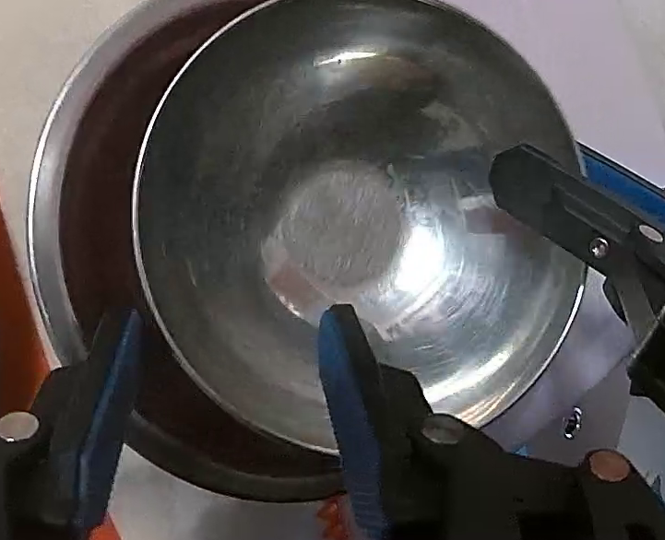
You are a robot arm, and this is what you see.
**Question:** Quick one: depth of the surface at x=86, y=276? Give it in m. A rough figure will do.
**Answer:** Around 0.13m.

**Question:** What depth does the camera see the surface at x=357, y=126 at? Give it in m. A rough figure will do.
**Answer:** Roughly 0.16m from the viewpoint.

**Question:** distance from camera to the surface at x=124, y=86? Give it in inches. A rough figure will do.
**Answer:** Close to 5in.

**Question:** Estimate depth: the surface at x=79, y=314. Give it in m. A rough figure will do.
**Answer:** It's roughly 0.12m from the lens.

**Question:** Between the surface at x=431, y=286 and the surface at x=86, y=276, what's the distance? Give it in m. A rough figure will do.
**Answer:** Around 0.10m.

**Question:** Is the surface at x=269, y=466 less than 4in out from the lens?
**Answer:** no

